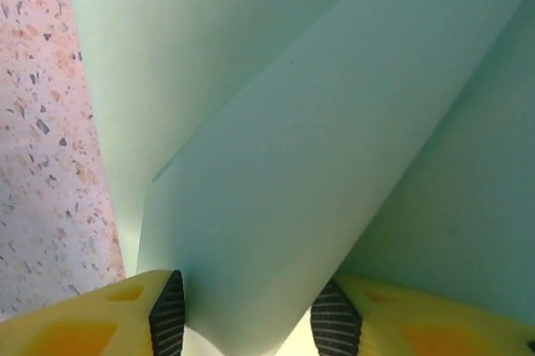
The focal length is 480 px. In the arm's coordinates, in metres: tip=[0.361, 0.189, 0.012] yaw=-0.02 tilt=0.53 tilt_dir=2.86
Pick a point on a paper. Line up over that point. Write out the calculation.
Paper: at (318, 64)
Where the gripper would land: (254, 293)
Gap right in the image ≈ 0.011 m
Gap up in the image ≈ 0.046 m
Image right, in the arm's axes = (cos(yaw), sin(yaw)) = (cos(-0.02), sin(-0.02)) = (1.000, -0.020)
Image up, in the arm's axes = (-sin(yaw), cos(yaw)) = (0.020, 1.000)
Move = gap right · image right + gap up · image up = 0.011 · (1.000, -0.020) + 0.046 · (0.020, 1.000) = (0.012, 0.046) m
New position = tip + move = (0.361, 0.189) + (0.012, 0.046) = (0.373, 0.235) m
Length of the move = √(0.012² + 0.046²) = 0.048 m
Lined up before moving (within 0.02 m)? 0.048 ≥ 0.02, so no
